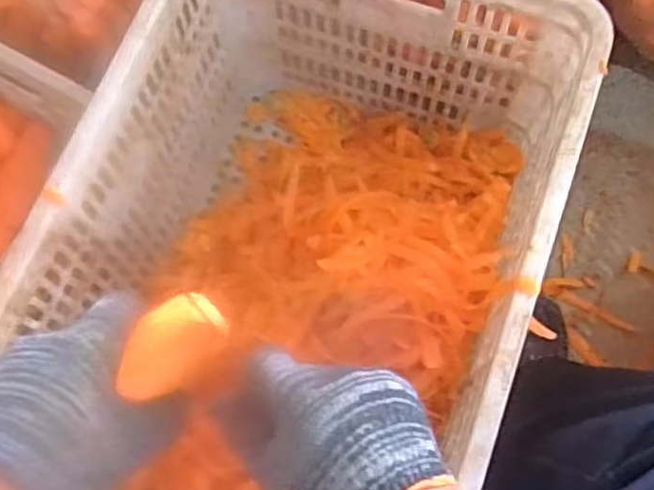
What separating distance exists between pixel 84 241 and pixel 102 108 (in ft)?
0.412

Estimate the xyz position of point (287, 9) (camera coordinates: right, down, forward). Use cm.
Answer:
(-4.8, -28.3, 86.1)

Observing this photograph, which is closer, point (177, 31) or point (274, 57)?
point (177, 31)

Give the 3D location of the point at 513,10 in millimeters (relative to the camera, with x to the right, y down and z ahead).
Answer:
(188, -235, 721)

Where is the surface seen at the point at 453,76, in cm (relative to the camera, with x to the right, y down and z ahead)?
(15.1, -20.0, 85.2)

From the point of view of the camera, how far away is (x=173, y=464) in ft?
2.366

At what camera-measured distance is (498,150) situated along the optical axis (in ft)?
3.004

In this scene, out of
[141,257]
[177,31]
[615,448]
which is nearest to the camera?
[615,448]

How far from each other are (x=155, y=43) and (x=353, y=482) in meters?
0.490

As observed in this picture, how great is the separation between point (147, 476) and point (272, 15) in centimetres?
55.8

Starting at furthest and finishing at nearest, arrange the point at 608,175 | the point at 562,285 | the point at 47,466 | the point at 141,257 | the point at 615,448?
the point at 608,175 > the point at 562,285 > the point at 141,257 > the point at 615,448 > the point at 47,466

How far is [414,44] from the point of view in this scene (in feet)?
2.704

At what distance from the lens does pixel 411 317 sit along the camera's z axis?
68.9 cm

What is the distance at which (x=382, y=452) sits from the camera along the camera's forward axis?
0.350 metres

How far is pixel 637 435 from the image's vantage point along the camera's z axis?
462 mm

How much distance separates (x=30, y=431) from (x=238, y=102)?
0.716 m

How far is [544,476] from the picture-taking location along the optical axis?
1.867 ft

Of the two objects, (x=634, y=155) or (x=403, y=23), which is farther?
(x=634, y=155)

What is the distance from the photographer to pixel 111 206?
2.291ft

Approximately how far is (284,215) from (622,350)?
0.456 m

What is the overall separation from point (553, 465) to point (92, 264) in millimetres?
468

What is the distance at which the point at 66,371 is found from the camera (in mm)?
333

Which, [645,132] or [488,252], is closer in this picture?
[488,252]
